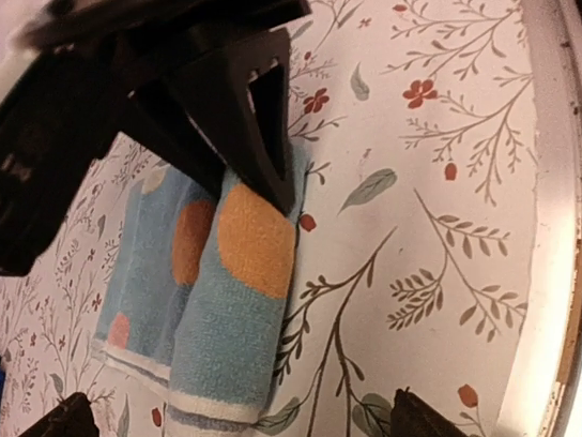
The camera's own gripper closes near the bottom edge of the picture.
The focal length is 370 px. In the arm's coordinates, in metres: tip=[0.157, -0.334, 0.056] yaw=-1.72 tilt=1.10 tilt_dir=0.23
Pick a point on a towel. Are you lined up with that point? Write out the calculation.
Towel: at (192, 315)
Spot straight below the gripper: (318, 417)
Error right in the image ≈ -0.025 m
Error up in the image ≈ 0.036 m
Image right, in the arm's axes = (cos(yaw), sin(yaw)) = (cos(-1.72), sin(-1.72)) = (-0.149, -0.989)
Image up, in the arm's axes = (-sin(yaw), cos(yaw)) = (0.989, -0.149)
Move = error right · image right + error up · image up = -0.025 · (-0.149, -0.989) + 0.036 · (0.989, -0.149) = (0.039, 0.019) m
New position = tip + move = (0.157, -0.334) + (0.039, 0.019) = (0.196, -0.315) m
Length of the move = √(0.039² + 0.019²) = 0.043 m
Lined up (within 0.02 m)? 0.043 ≥ 0.02, so no
